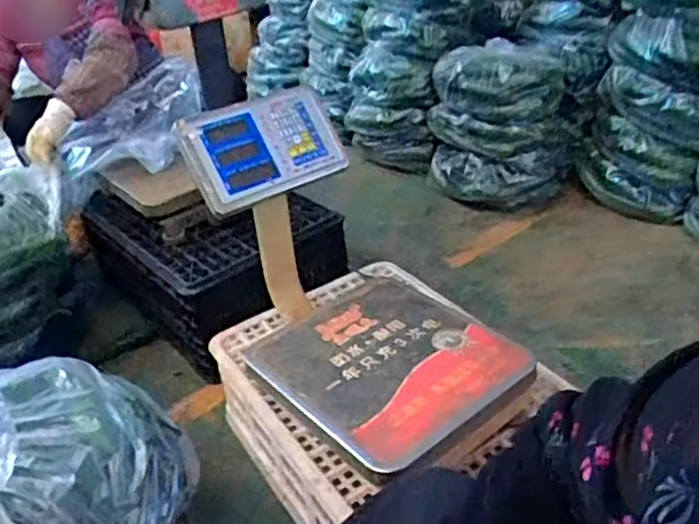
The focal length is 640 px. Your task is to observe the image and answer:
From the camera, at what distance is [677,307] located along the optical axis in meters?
1.405

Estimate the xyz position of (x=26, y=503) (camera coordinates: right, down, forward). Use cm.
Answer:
(-33.7, 25.3, 67.7)

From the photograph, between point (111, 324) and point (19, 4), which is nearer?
point (111, 324)

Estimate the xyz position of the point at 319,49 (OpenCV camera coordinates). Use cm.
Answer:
(-10.0, -72.3, 218.3)

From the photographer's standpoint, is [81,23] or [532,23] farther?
[532,23]

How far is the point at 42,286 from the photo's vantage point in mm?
1238

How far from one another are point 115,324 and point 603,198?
131.9cm

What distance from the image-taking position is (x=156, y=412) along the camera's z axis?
86.3cm

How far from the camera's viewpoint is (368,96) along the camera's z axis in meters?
2.109

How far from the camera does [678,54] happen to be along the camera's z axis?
1.596 m

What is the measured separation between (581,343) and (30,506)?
1.061 m

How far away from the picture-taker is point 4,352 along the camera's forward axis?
3.843 ft

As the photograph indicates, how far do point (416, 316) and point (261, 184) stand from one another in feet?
1.032

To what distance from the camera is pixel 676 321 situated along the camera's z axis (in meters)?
1.369

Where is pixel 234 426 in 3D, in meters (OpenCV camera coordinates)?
(-0.214, 0.307, 1.198)

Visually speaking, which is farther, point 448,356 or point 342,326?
point 342,326

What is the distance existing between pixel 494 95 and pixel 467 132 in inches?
4.91

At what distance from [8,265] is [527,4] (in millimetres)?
1723

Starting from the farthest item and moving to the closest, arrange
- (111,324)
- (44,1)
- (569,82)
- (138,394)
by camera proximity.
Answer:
(569,82) > (44,1) > (111,324) > (138,394)

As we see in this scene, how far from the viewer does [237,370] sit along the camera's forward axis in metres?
1.090

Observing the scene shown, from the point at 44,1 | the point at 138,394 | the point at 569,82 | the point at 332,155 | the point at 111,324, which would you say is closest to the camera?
the point at 138,394

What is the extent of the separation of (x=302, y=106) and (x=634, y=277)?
947 mm

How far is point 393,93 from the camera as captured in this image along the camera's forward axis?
2.059 m
